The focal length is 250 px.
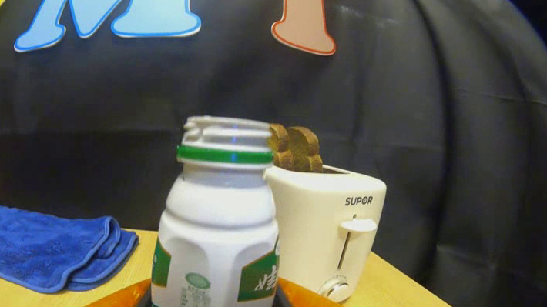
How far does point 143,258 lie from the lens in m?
0.278

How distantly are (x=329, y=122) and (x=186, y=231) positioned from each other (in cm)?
43.3

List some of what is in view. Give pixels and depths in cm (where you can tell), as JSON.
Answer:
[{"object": "water bottle", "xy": [216, 256]}, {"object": "white toaster", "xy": [326, 233], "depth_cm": 19.1}]

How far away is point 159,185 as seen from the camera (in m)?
0.355

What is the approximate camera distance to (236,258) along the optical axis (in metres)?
0.077

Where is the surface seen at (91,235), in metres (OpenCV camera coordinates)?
(-0.240, 0.123, 0.244)

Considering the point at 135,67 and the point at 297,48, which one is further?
the point at 297,48

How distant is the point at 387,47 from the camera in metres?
0.504

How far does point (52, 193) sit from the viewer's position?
0.284 metres

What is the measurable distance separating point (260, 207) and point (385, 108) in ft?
1.682

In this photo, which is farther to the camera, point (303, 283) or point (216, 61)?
point (216, 61)

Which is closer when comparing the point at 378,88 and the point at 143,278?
the point at 143,278

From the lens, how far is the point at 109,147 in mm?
316

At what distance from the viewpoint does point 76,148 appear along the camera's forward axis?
0.294 m

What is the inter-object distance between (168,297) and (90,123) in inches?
13.64

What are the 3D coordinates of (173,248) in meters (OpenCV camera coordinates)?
(-0.035, 0.039, 0.076)

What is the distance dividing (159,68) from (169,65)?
0.054ft

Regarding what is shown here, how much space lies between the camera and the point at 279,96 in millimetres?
423
